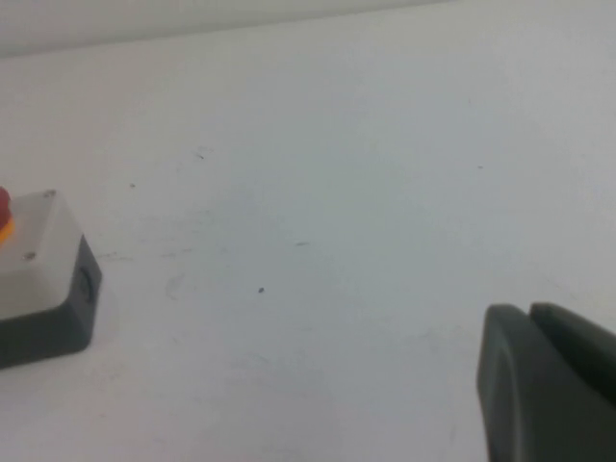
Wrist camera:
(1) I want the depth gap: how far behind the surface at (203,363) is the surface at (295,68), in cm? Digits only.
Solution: 25.1
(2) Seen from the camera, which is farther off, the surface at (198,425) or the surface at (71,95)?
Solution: surface at (71,95)
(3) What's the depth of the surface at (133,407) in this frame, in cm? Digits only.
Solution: 29.1
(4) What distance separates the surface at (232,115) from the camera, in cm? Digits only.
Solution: 50.1
